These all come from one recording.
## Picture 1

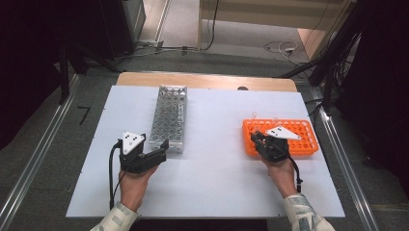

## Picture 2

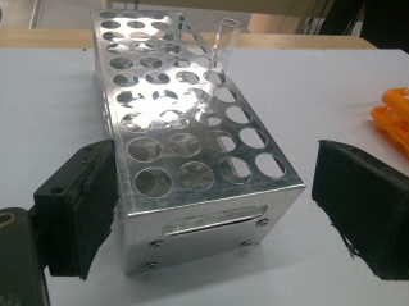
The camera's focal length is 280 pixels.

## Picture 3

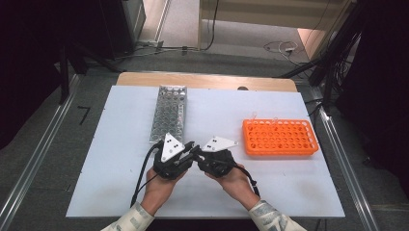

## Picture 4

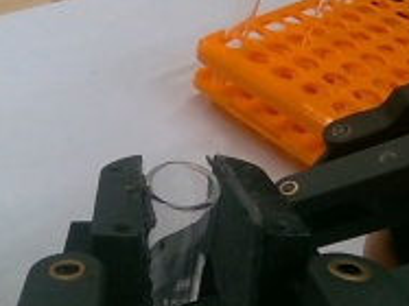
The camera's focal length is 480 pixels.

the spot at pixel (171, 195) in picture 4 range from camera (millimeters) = 102
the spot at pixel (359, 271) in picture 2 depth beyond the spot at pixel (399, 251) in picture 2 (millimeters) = 144
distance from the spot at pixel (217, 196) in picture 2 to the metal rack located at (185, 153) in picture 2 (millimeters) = 33
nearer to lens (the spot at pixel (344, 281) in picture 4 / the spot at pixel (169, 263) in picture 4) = spot at pixel (344, 281) in picture 4
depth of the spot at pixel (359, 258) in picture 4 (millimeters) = 79
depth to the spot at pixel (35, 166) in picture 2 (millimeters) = 218
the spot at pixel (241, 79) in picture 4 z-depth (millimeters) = 311
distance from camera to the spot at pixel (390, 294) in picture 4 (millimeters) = 70
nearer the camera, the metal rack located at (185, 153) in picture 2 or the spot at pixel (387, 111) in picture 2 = metal rack located at (185, 153) in picture 2
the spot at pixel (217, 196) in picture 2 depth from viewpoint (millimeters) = 144
